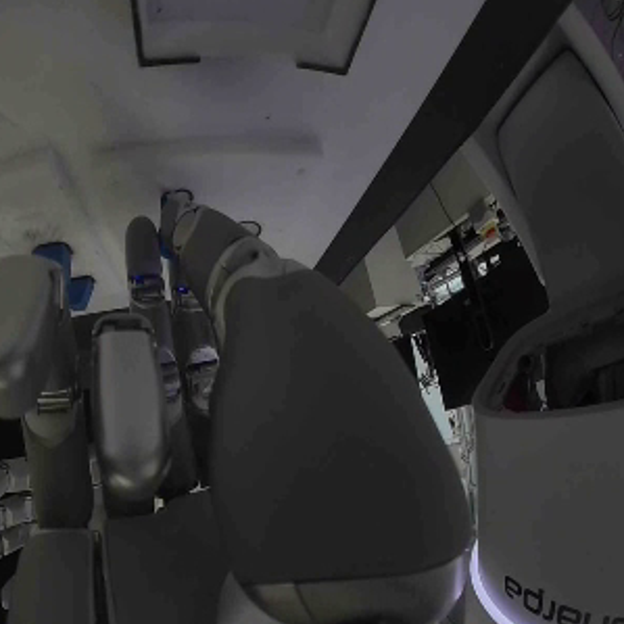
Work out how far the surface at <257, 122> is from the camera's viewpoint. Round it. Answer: That's 4 inches.
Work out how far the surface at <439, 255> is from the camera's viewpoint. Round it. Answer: That's 46 inches.
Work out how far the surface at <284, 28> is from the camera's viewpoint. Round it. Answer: That's 3 inches.
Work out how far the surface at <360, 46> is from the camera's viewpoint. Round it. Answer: That's 4 inches.
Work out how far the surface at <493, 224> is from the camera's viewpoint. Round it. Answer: That's 32 inches.
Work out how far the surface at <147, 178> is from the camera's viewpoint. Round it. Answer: That's 4 inches.
